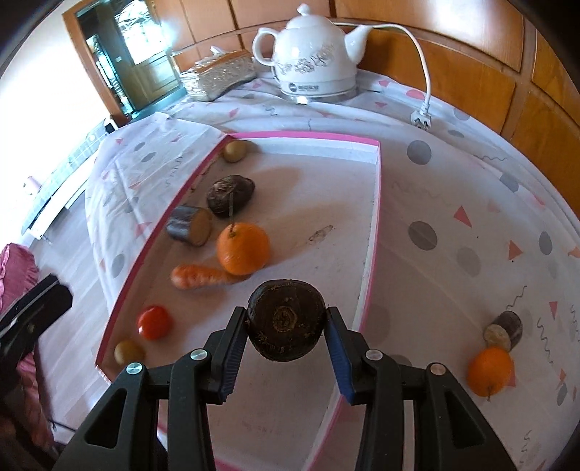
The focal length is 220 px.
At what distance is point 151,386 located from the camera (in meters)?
0.06

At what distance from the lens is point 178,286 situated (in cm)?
16.7

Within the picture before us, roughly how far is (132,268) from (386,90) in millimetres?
481

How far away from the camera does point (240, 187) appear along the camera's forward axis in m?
0.20

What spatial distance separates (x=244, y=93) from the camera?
1.347 feet

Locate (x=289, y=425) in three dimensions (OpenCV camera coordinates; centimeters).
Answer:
(0.3, 11.5, 11.6)

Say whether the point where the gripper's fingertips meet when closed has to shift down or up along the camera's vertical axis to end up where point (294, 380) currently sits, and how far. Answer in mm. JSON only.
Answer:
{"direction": "down", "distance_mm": 49}

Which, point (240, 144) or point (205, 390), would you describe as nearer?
point (205, 390)

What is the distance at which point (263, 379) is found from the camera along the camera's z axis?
0.14m

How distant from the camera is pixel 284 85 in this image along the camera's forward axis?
32.6cm

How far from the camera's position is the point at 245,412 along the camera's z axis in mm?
124

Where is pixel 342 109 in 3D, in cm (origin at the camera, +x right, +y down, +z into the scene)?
(8.5, -21.4, 27.5)

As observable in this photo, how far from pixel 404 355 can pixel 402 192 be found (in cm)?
15.4

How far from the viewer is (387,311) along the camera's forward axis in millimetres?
148

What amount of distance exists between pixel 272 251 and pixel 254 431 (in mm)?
142

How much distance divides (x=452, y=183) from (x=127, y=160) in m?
0.58

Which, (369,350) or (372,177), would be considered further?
(372,177)

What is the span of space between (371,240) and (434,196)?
107mm

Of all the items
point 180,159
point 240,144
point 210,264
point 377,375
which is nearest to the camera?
point 377,375

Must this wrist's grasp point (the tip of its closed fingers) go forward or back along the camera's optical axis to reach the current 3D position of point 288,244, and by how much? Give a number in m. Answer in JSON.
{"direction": "forward", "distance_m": 0.057}

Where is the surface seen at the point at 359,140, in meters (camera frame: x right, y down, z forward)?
(0.079, -0.118, 0.204)

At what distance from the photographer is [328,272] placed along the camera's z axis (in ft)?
0.55

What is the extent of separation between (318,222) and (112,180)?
42.3 centimetres

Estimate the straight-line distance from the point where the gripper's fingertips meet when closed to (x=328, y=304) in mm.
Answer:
40

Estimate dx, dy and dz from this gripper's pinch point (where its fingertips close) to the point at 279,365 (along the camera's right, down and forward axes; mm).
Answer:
(-5, 40, 10)

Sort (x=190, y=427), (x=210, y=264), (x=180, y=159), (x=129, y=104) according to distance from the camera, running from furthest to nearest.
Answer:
(x=129, y=104) > (x=180, y=159) > (x=210, y=264) > (x=190, y=427)

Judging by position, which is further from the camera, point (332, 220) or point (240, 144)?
point (240, 144)
